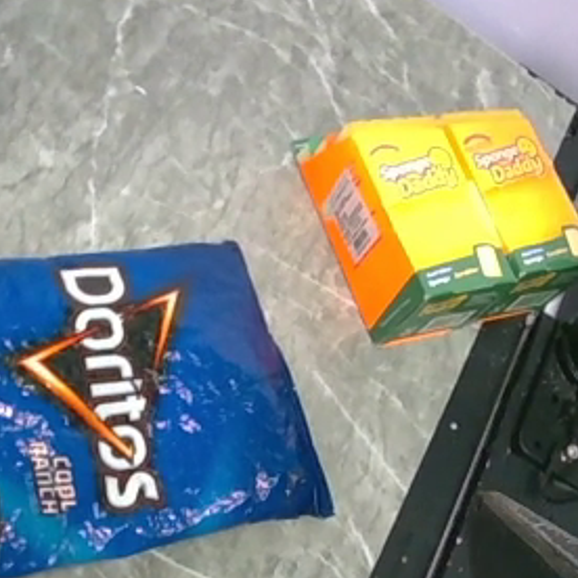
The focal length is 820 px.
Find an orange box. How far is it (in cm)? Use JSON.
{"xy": [447, 216], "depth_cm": 49.6}
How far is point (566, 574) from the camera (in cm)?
10.3
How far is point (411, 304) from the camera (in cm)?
48.2
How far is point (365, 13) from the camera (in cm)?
64.2
